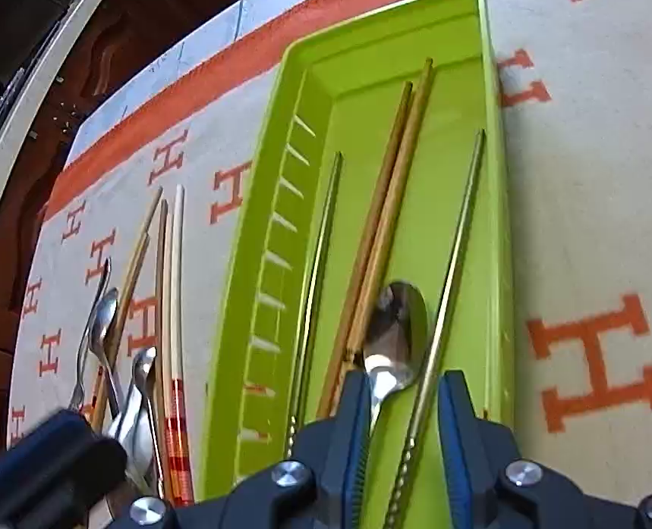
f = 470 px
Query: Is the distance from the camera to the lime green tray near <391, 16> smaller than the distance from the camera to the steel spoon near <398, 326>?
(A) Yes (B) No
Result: B
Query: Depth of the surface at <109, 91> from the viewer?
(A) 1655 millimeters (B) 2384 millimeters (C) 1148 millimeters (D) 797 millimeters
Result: D
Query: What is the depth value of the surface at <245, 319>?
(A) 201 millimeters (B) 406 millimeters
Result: A
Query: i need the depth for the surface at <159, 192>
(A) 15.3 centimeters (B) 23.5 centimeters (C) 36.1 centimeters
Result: C
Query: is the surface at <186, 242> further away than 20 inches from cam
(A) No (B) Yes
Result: A
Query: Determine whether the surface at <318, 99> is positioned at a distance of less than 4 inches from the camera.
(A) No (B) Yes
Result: A
